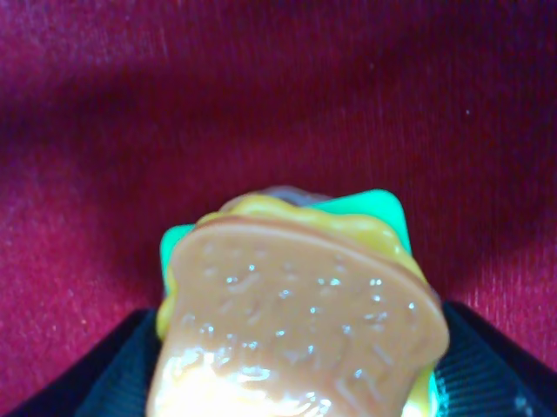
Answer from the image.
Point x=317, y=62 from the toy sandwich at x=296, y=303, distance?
Close to 5.1 centimetres.
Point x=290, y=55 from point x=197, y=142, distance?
Close to 2.7 centimetres.
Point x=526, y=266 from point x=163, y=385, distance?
Close to 9.0 centimetres.
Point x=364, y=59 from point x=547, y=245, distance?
Close to 6.3 centimetres.
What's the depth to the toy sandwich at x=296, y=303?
Looks like 9.1 centimetres.
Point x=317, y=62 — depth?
11.0 centimetres.
